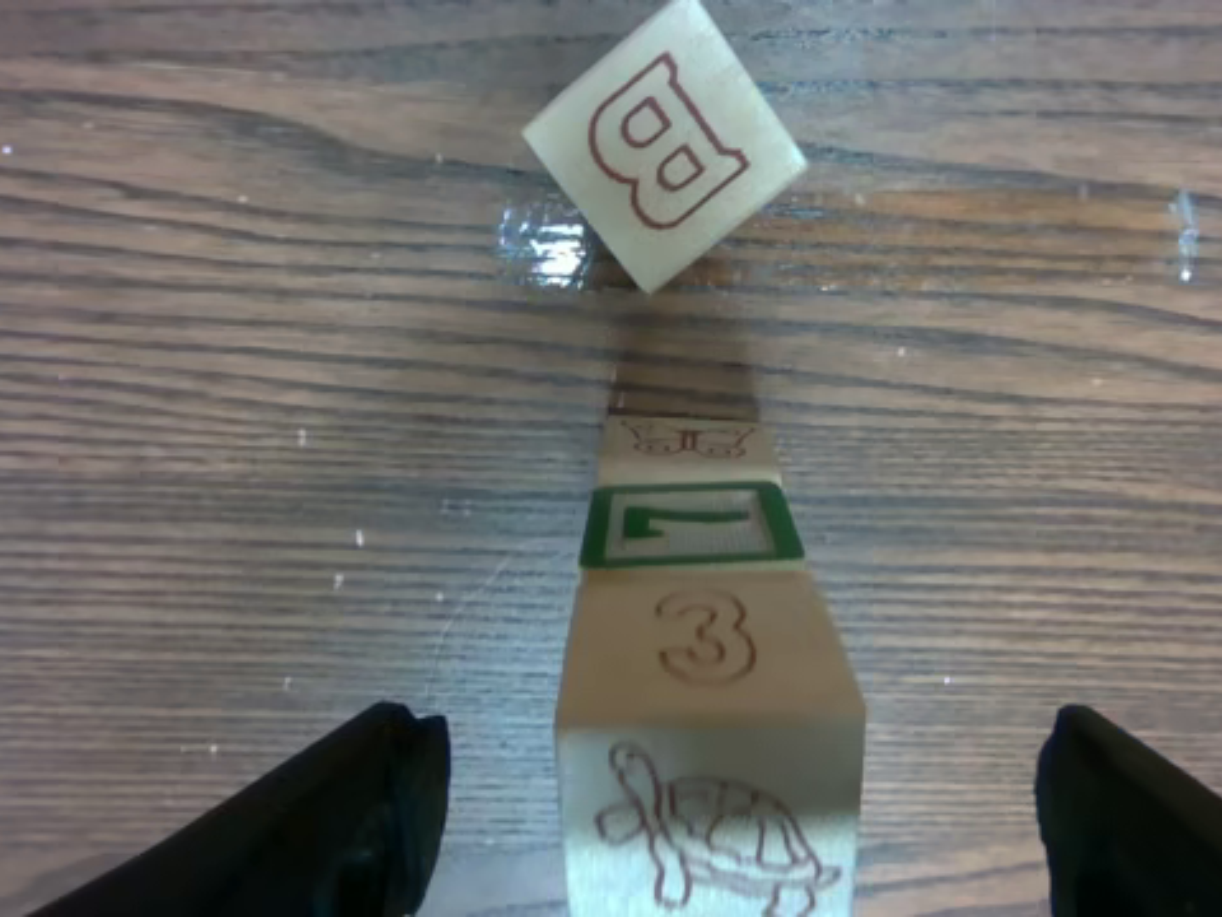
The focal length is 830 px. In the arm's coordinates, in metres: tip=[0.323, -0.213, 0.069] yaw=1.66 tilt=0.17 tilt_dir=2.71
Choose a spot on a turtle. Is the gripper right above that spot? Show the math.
Turtle: at (724, 836)
Going straight down, the gripper lands at: (705, 752)
Gap right in the image ≈ 0.000 m
Gap up in the image ≈ 0.000 m
Image right, in the arm's axes = (cos(yaw), sin(yaw)) = (cos(1.66), sin(1.66)) = (-0.089, 0.996)
Image up, in the arm's axes = (-sin(yaw), cos(yaw)) = (-0.996, -0.089)
Move = gap right * image right + gap up * image up = 0.000 * (-0.089, 0.996) + 0.000 * (-0.996, -0.089) = (0.000, 0.000) m
Target = tip + move = (0.323, -0.213) + (0.000, 0.000) = (0.323, -0.213) m
Length of the move = sqrt(0.000^2 + 0.000^2) = 0.000 m
Lined up (within 0.02 m)? 0.000 < 0.02, so yes
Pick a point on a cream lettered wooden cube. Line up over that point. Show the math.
Cream lettered wooden cube: at (663, 143)
Going straight down, the gripper lands at: (705, 752)
Gap right in the image ≈ -0.004 m
Gap up in the image ≈ 0.068 m
Image right, in the arm's axes = (cos(yaw), sin(yaw)) = (cos(1.66), sin(1.66)) = (-0.089, 0.996)
Image up, in the arm's axes = (-sin(yaw), cos(yaw)) = (-0.996, -0.089)
Move = gap right * image right + gap up * image up = -0.004 * (-0.089, 0.996) + 0.068 * (-0.996, -0.089) = (-0.067, -0.010) m
Target = tip + move = (0.323, -0.213) + (-0.067, -0.010) = (0.256, -0.223) m
Length of the move = sqrt((-0.067)^2 + (-0.010)^2) = 0.068 m
Lined up before moving (within 0.02 m)? 0.068 >= 0.02, so no
